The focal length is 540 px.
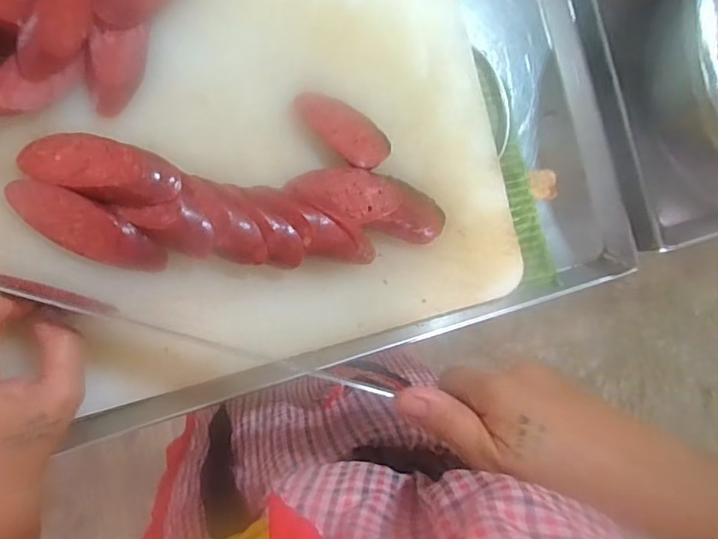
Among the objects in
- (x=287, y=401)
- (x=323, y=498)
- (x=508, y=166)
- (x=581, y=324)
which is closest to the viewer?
(x=323, y=498)

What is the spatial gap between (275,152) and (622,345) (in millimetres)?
1479

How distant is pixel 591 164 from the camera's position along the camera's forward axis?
18.19 inches

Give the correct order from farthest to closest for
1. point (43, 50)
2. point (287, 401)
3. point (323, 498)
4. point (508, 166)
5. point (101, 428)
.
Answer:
1. point (287, 401)
2. point (508, 166)
3. point (101, 428)
4. point (43, 50)
5. point (323, 498)

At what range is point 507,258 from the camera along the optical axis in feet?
1.36

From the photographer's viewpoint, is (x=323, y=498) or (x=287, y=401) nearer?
(x=323, y=498)

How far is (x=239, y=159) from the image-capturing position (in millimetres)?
367

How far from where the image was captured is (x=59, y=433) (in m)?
0.29

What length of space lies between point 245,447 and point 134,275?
195mm

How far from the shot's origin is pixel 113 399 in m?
0.34

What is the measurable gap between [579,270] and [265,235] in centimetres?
26.8

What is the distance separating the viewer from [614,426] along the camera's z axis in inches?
11.14

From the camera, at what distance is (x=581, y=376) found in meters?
1.52

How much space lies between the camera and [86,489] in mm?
1108

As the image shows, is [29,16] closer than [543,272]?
Yes

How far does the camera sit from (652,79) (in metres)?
0.42

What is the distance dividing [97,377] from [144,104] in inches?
7.17

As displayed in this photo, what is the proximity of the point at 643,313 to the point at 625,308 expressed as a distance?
81 mm

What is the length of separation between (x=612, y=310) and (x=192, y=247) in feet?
4.87

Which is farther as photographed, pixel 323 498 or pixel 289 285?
pixel 289 285

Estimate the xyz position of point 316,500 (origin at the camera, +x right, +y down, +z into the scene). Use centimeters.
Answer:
(-2.3, 12.0, 28.0)

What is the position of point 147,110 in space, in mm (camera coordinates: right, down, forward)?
(-141, -106, 348)

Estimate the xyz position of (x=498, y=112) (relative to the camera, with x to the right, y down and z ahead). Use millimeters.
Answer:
(106, -121, 429)
